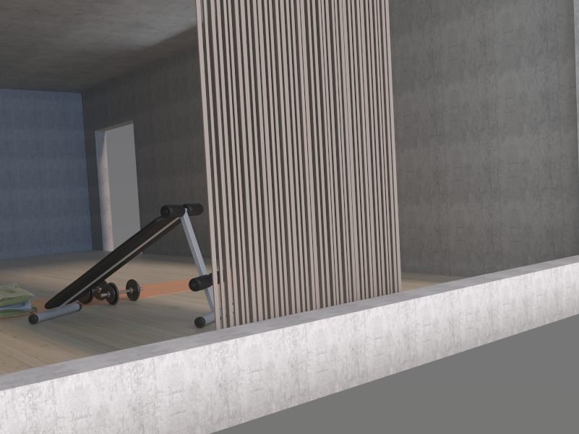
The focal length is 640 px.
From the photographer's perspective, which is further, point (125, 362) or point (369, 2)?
point (369, 2)

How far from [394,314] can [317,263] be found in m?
0.40

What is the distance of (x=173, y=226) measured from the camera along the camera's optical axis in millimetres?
4227

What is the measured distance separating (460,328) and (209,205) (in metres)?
1.46

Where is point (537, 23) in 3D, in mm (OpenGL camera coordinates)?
(1819, 1422, -4815)

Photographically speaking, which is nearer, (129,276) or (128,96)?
(129,276)

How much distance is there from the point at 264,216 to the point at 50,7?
4818 mm

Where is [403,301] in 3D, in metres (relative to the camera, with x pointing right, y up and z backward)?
(0.51, -0.38, -2.88)

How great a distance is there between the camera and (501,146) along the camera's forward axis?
510 centimetres

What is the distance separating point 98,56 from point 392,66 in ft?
14.7

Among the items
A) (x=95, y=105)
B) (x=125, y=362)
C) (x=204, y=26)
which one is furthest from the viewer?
(x=95, y=105)

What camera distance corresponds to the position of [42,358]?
3230mm

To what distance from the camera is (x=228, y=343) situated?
89.0 inches

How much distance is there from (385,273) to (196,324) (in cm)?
128

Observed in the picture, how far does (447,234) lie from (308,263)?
2.98 meters

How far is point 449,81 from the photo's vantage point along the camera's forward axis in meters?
5.42

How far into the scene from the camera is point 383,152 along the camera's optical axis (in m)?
3.13

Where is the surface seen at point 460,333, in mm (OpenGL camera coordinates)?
(832, -572, -3151)

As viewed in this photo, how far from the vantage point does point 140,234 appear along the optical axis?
13.1 ft

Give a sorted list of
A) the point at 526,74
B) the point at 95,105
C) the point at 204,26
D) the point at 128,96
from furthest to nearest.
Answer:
the point at 95,105 > the point at 128,96 > the point at 526,74 > the point at 204,26

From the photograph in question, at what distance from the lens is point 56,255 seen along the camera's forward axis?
410 inches

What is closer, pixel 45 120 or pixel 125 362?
pixel 125 362

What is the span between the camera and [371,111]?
306 cm
